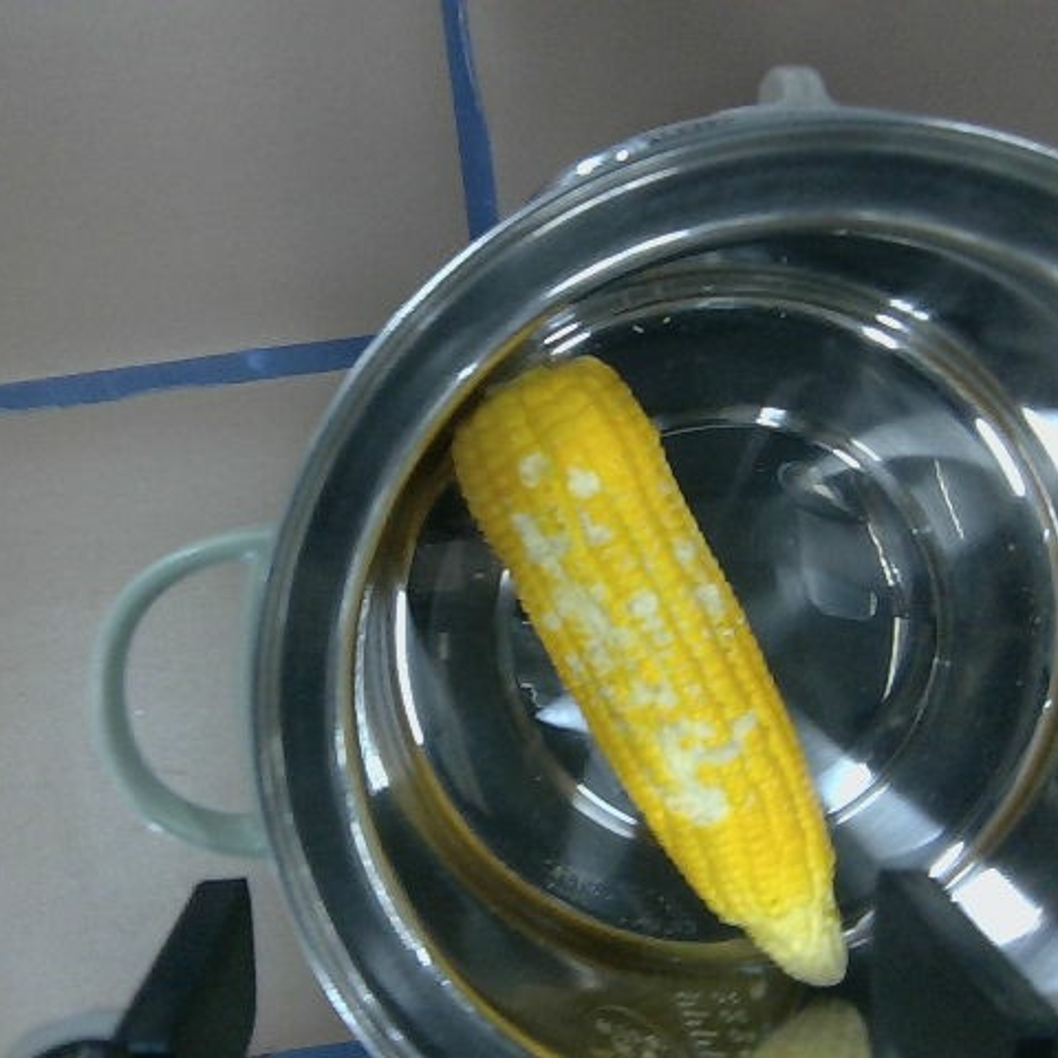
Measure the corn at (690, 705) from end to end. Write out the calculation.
Physical span ≈ 18.2 cm
Opposite edges: (513, 379), (839, 979)
Span in the image = √((839 − 513)² + (979 − 379)²) = 683 px
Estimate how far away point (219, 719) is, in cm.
34.2
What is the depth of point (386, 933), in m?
0.217
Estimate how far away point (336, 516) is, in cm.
20.4
